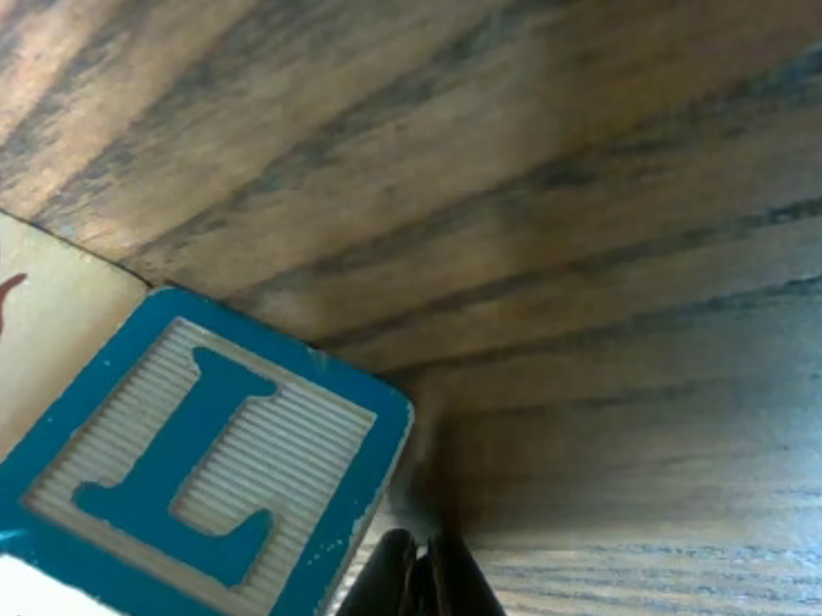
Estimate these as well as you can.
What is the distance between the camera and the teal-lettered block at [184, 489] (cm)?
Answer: Maybe 6.6 centimetres.
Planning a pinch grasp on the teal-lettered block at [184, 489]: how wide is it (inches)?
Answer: I'd say 1.2 inches.
